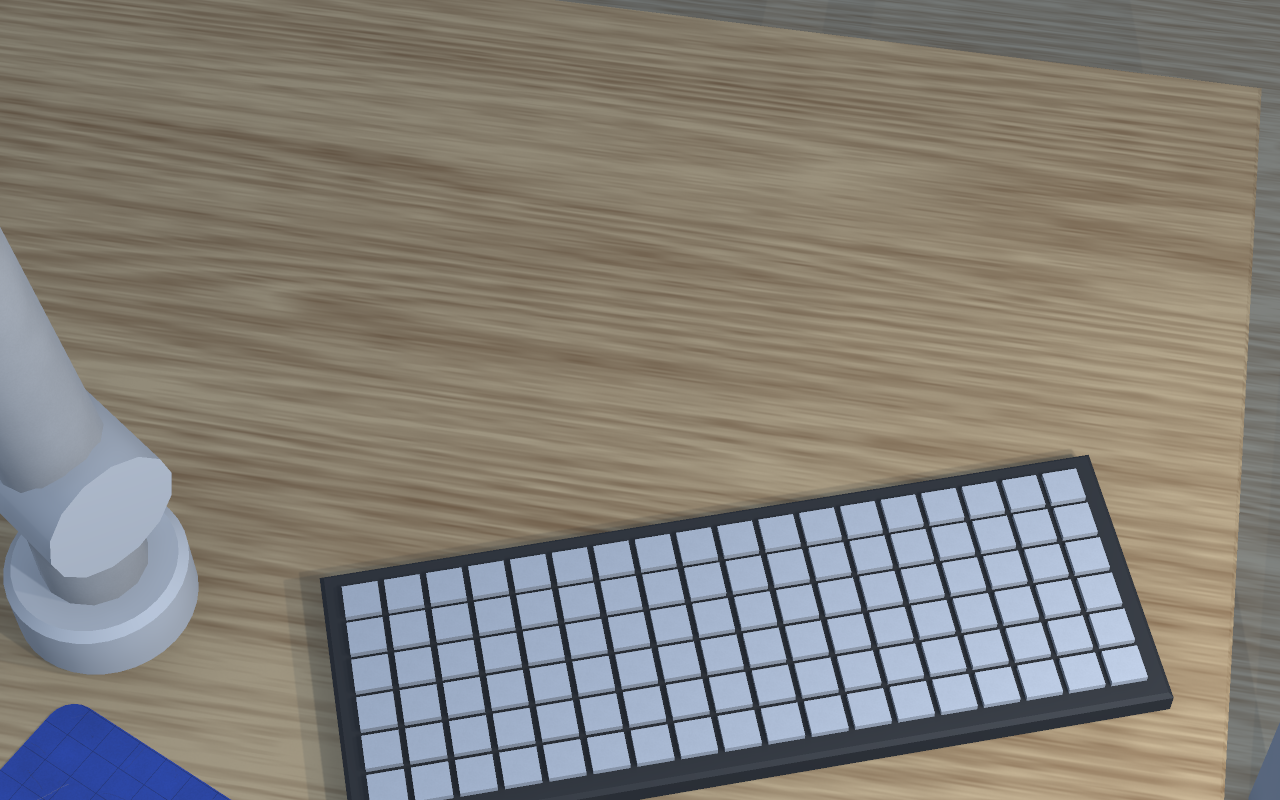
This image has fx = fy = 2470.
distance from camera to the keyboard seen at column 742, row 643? 108.7 cm
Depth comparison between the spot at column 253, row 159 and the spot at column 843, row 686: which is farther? the spot at column 253, row 159
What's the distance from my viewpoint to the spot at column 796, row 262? 123.0 cm
